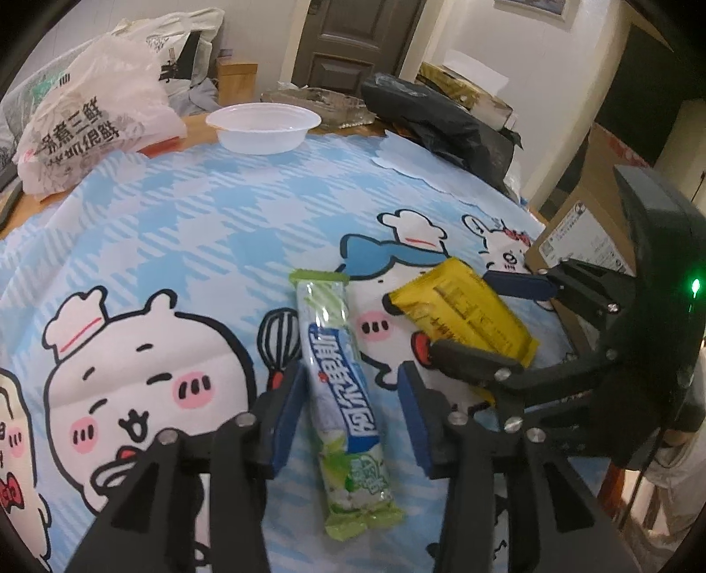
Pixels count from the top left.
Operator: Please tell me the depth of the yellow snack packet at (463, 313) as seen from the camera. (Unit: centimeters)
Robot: roughly 15.5 centimeters
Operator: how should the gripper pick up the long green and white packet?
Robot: Close the jaws gently across its narrow width near the middle so the wrapper doesn't get crushed.
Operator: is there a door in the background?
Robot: Yes, there's a dark door at the back of the room.
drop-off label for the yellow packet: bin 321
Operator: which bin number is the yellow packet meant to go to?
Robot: Bin 321
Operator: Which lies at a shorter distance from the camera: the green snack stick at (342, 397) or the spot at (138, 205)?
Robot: the green snack stick at (342, 397)
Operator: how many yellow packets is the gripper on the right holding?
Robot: Just one
